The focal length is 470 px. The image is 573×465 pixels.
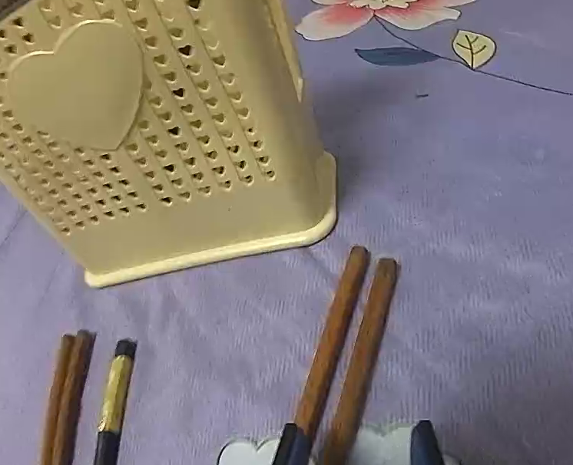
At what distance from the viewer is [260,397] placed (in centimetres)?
15.5

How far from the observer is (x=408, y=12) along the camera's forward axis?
1.165 feet

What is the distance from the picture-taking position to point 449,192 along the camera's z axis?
194mm

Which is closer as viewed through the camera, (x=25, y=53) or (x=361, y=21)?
(x=25, y=53)

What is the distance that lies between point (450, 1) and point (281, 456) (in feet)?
1.269

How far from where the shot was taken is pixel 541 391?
12.1 centimetres

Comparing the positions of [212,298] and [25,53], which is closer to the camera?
[25,53]

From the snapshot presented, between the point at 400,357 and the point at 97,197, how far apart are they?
5.45 inches

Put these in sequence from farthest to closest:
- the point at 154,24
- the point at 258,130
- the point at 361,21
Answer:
the point at 361,21, the point at 258,130, the point at 154,24

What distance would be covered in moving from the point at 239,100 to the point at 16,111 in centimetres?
8.7

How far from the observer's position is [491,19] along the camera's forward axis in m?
0.311

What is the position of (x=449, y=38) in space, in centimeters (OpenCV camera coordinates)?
(10.8, -14.1, 30.1)

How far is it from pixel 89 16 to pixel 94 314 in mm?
141

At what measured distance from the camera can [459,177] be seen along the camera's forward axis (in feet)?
0.652

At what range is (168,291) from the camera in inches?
8.21

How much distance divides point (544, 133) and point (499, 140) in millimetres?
24

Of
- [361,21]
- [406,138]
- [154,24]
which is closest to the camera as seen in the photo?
[154,24]

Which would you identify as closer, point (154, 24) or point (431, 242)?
point (154, 24)

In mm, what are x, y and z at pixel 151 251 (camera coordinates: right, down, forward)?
(-62, 7, 212)

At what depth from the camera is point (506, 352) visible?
13.5cm

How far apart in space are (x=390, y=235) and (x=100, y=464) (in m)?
0.146

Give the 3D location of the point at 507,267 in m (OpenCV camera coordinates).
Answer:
(0.080, 0.011, 0.158)

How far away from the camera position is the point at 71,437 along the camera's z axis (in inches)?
6.67
